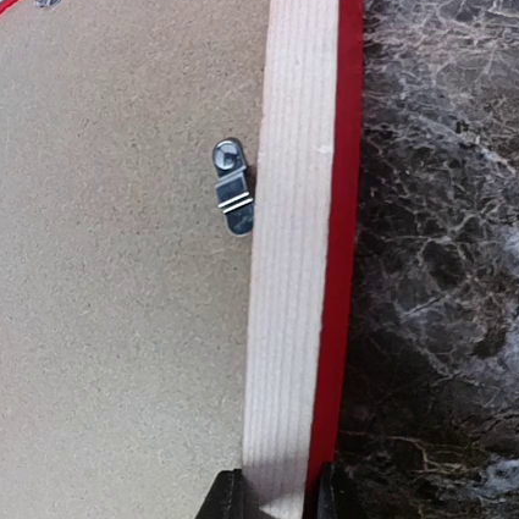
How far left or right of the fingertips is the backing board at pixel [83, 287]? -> 64 mm to the left
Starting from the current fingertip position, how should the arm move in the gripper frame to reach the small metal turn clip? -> 12 mm to the left, 64 mm up, 35 mm forward
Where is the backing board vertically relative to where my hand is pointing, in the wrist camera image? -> 29 mm up
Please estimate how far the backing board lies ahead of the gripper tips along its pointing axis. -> Approximately 50 mm
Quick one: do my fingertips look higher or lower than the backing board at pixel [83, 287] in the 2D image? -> Lower
